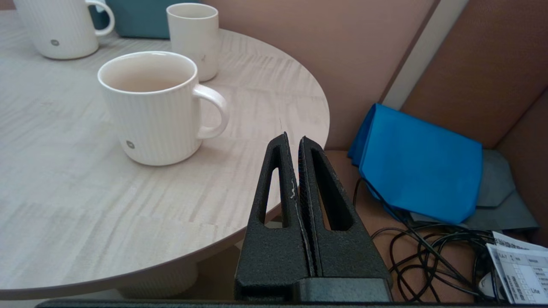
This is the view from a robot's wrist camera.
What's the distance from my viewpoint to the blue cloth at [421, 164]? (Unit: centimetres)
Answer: About 62.1 cm
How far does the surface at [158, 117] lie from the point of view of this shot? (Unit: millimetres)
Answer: About 251 mm
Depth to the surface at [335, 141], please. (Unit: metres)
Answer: About 0.867 m
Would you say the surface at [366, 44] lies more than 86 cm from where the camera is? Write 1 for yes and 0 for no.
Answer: 0
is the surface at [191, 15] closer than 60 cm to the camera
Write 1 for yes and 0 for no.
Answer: 1
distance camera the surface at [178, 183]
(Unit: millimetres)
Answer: About 290 mm
